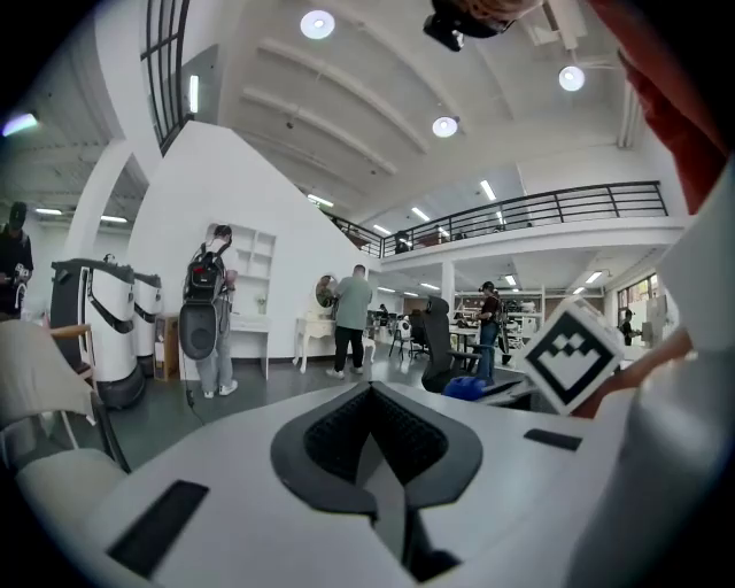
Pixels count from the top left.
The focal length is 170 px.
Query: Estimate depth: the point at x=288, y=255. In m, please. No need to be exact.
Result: 2.34 m
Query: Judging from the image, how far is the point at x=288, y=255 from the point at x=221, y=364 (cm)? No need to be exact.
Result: 167 cm
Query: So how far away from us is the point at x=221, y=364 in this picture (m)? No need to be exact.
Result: 1.15 m
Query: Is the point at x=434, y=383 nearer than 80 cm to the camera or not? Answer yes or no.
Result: no
